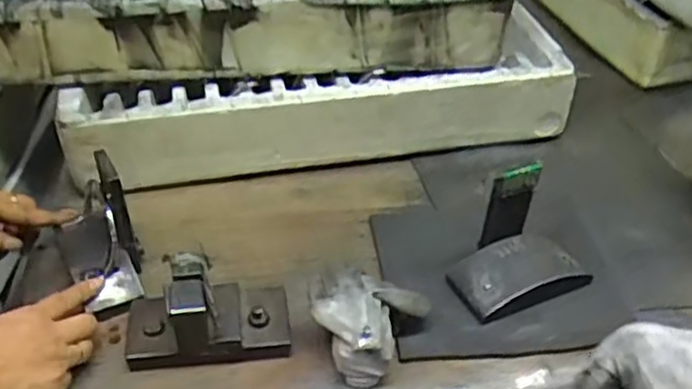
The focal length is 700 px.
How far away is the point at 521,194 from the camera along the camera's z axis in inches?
24.05

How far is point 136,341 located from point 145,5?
1.060 ft

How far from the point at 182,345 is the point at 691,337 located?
0.380 metres

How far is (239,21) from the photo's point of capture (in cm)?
68.6

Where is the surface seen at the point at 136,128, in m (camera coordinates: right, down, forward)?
(-0.207, -0.065, 0.691)

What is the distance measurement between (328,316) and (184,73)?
0.324m

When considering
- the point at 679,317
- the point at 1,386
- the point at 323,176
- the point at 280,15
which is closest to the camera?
the point at 1,386

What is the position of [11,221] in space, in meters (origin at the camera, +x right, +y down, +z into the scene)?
(-0.310, 0.025, 0.643)

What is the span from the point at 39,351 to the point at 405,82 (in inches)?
17.37

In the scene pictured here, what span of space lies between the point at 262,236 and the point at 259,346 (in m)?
0.149

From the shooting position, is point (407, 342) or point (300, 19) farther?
point (300, 19)

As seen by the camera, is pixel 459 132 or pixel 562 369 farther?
pixel 459 132

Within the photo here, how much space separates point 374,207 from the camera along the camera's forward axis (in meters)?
0.735

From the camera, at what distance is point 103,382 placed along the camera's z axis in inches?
21.59

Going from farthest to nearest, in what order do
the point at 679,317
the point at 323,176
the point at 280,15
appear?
the point at 323,176, the point at 280,15, the point at 679,317

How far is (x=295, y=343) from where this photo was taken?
0.577 metres

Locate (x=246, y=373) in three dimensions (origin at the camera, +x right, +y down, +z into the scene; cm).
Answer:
(-8.1, 14.5, 56.2)

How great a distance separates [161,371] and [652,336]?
0.373 metres

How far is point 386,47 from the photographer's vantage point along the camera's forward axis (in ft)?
2.391

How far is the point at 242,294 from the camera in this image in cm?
58.5

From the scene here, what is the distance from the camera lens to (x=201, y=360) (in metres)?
0.559

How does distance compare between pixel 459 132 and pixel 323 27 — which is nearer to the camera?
pixel 323 27

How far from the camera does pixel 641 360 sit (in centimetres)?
49.4
